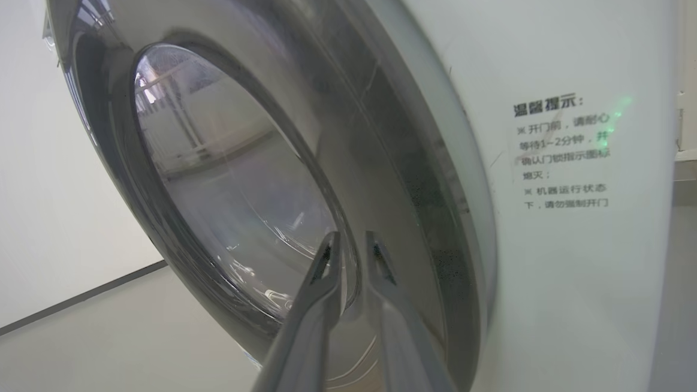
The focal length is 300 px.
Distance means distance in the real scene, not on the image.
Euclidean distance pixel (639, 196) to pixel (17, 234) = 1.723 m
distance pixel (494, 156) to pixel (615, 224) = 0.049 m
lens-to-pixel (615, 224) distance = 0.106 m
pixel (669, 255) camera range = 0.102 m
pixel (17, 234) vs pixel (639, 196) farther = pixel (17, 234)
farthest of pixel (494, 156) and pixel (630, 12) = pixel (494, 156)
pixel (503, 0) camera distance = 0.094 m
